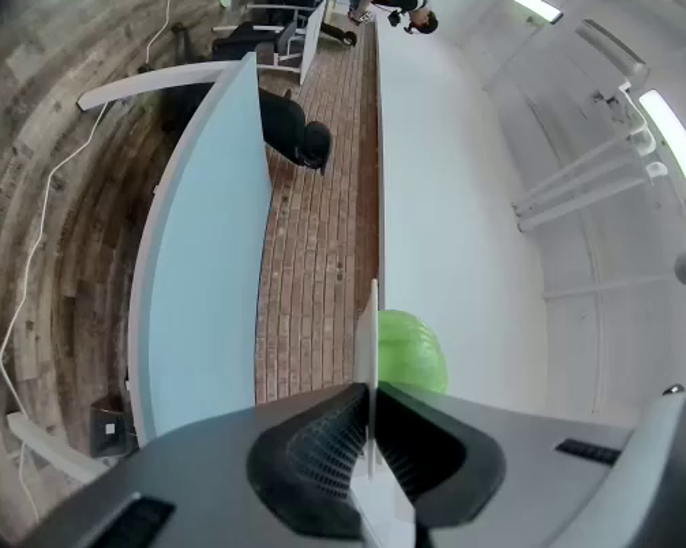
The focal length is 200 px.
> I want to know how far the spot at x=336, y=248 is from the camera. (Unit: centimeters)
118.5
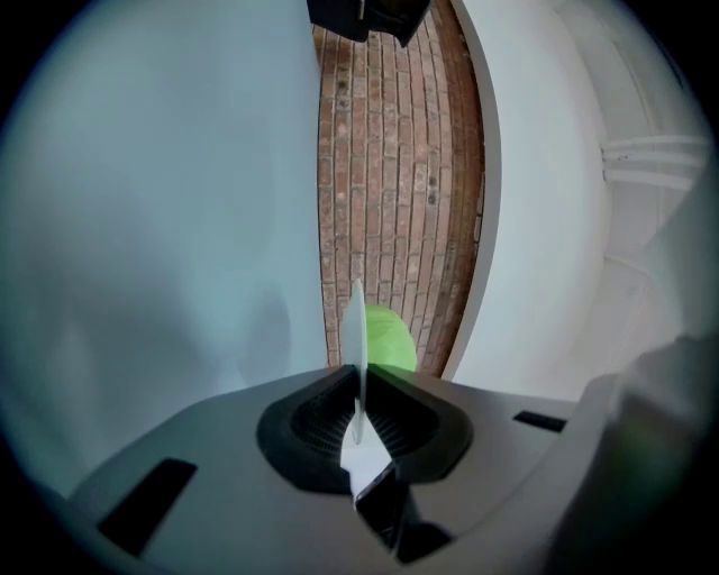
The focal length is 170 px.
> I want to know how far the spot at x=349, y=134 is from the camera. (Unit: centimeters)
48.0
